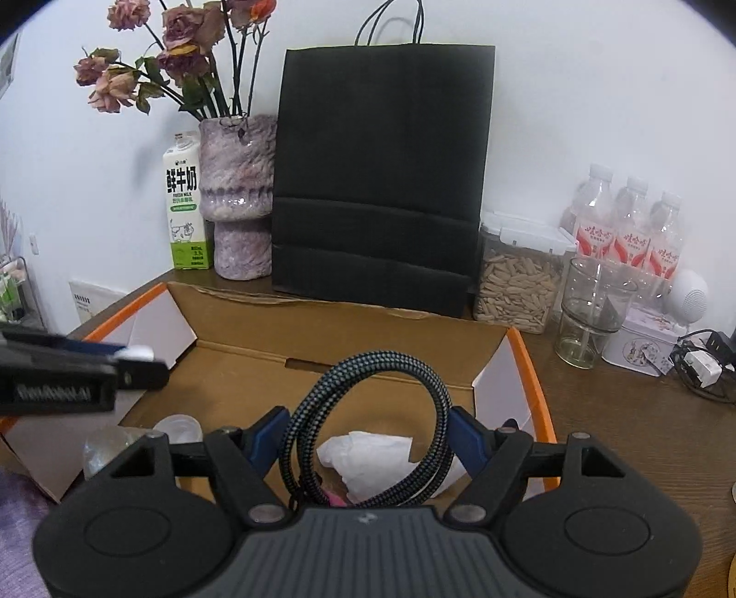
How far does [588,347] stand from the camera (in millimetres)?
338

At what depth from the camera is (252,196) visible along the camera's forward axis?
416mm

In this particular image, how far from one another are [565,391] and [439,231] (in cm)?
21.9

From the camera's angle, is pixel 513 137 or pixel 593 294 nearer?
pixel 593 294

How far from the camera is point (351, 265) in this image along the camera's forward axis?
0.414 meters

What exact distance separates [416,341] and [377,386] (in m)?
0.053

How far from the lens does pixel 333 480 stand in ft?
0.694

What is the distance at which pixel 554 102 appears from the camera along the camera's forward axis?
329 mm

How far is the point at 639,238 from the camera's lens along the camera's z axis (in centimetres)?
33.8

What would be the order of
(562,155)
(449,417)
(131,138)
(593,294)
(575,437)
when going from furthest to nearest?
(131,138) > (562,155) > (593,294) > (449,417) > (575,437)

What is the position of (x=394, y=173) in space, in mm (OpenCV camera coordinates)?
(28, -176, 349)

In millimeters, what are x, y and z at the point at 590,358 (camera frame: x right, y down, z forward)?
(258, 30, 338)

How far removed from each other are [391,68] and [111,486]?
1.340ft

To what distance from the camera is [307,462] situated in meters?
0.120

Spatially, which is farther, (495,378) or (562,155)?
(562,155)

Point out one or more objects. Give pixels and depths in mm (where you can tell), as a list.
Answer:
- glass (594, 312)
- milk carton (186, 208): 467 mm
- charger (698, 363)
- coiled black-and-grey braided cable (382, 359)
- box (322, 322): 291 mm
- tin (643, 339): 317 mm

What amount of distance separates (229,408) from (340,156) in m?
0.295

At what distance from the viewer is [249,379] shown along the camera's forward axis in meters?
0.296
